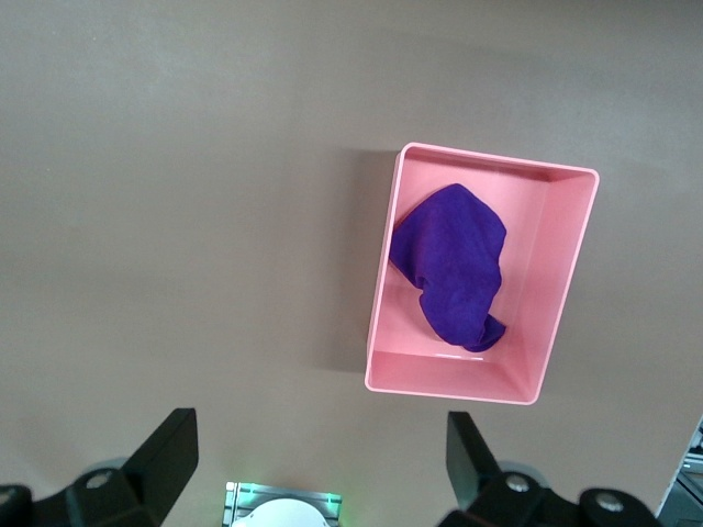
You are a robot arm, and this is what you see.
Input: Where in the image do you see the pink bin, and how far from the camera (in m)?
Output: (379, 298), 0.542 meters
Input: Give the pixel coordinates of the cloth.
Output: (457, 265)
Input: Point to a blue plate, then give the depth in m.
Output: Not visible
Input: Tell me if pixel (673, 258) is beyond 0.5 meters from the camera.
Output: Yes
